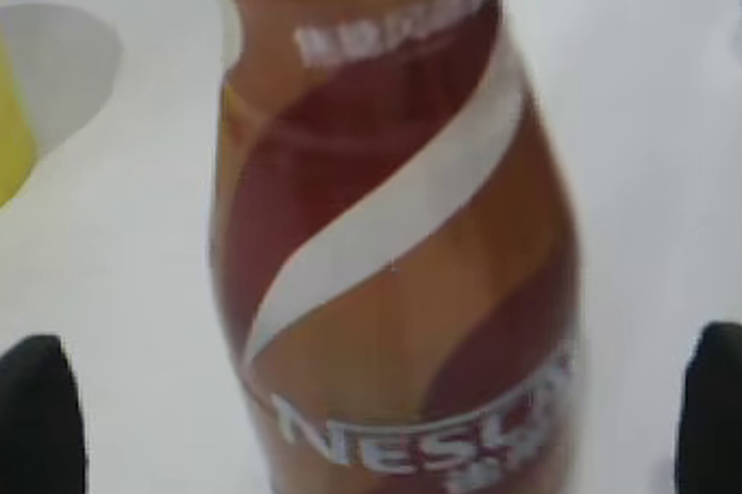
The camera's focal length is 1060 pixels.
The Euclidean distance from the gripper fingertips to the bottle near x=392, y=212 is 26 millimetres.
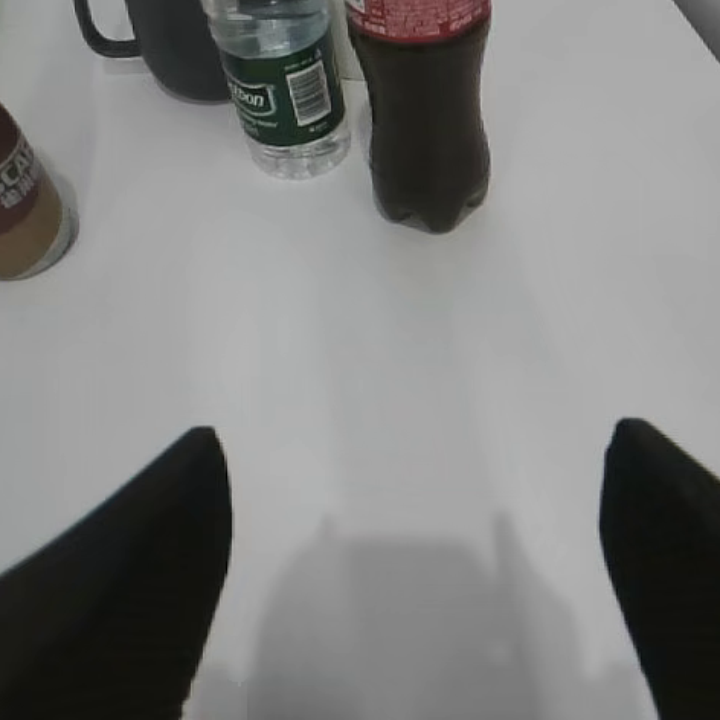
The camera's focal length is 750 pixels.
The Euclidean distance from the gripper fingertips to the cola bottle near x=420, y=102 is 215 millimetres.
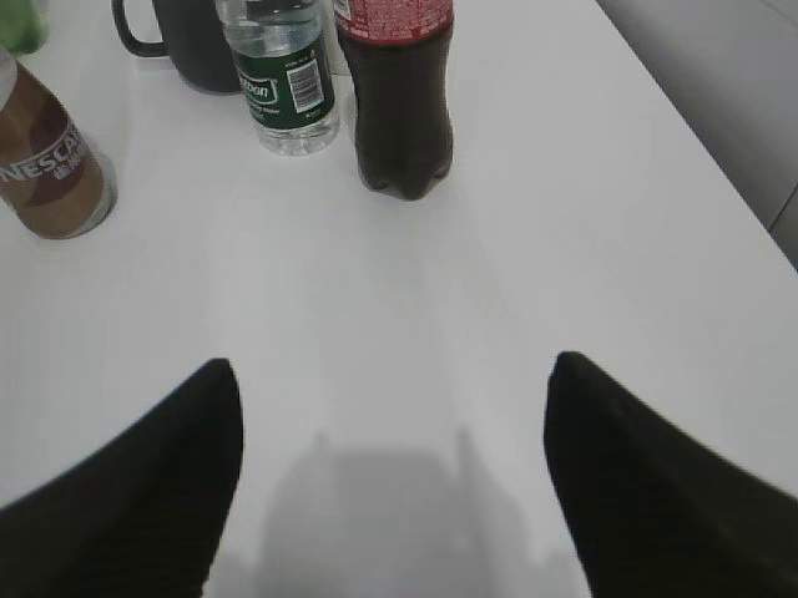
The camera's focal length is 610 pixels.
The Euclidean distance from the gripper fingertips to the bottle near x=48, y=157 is 284 millimetres.
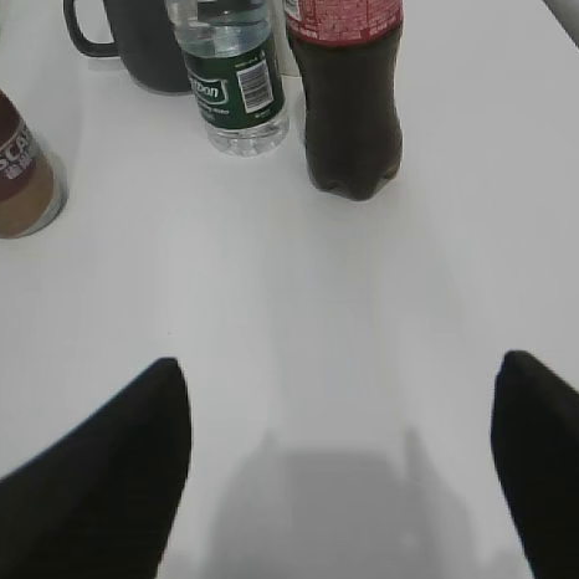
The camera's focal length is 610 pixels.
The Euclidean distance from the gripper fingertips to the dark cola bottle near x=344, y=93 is 215 millimetres.
